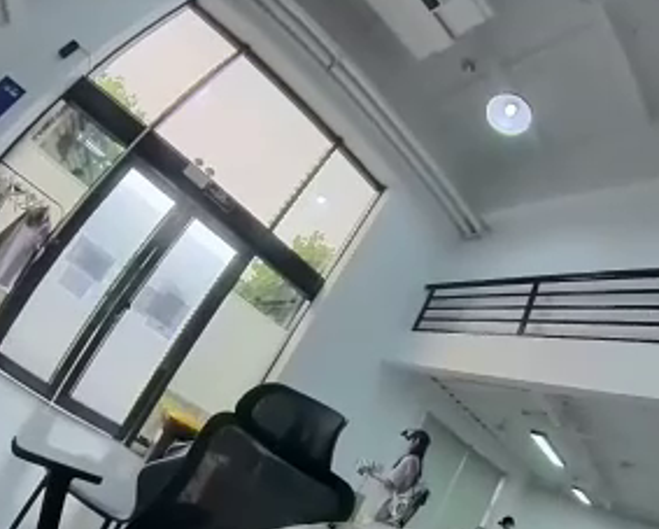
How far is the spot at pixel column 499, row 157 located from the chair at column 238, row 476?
From the spot at pixel column 499, row 157 to the chair at column 238, row 476 it is 550 centimetres.
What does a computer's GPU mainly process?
Graphics and parallel computations.
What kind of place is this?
An indoor space, likely an office.
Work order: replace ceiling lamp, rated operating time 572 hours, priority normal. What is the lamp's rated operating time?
The lamp's rated operating time is 572 hours.
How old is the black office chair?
Can't tell from the photo.
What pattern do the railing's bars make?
Parallel horizontal lines.
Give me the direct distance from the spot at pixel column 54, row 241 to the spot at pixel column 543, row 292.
The direct distance between the spot at pixel column 54, row 241 and the spot at pixel column 543, row 292 works out to 477 centimetres.
